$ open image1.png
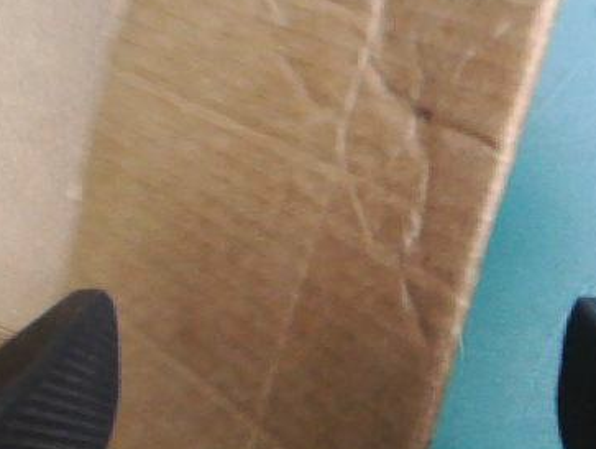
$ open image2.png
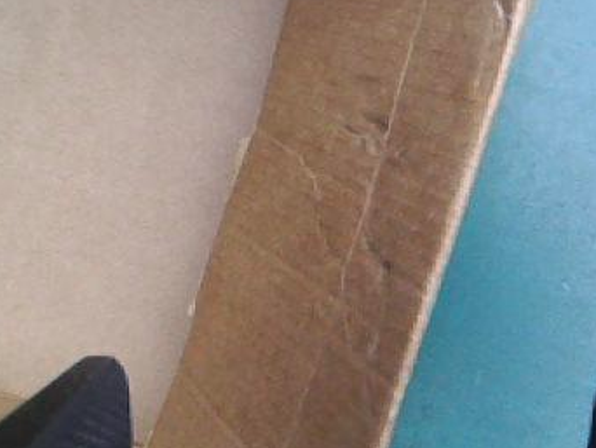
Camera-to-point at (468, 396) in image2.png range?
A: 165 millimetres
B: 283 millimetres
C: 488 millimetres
B
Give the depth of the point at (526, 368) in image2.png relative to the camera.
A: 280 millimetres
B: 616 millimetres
A
